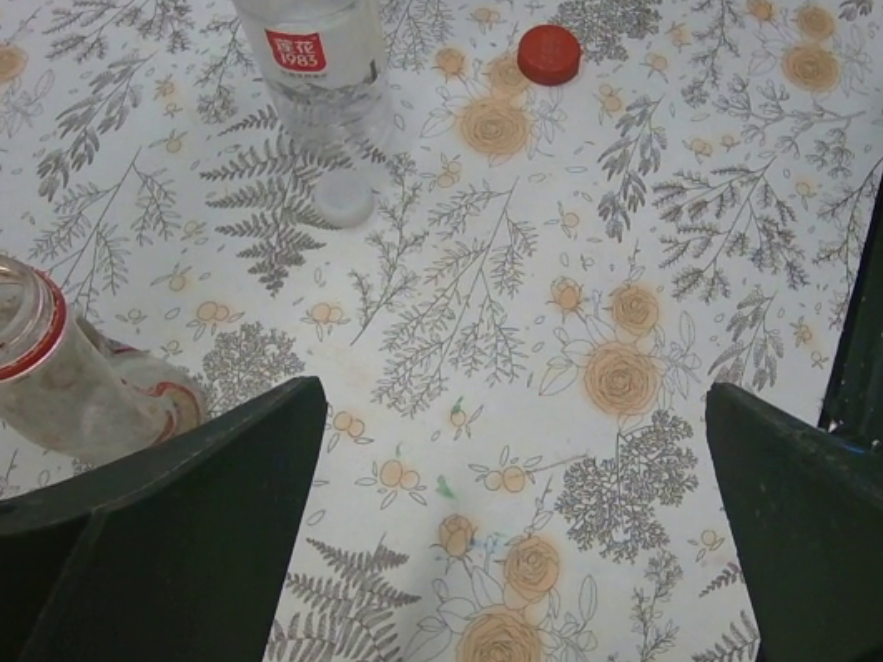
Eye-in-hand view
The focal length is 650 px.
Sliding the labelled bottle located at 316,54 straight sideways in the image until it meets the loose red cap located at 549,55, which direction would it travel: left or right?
Right.
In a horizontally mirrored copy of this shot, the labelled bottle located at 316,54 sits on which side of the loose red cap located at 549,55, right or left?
Right.
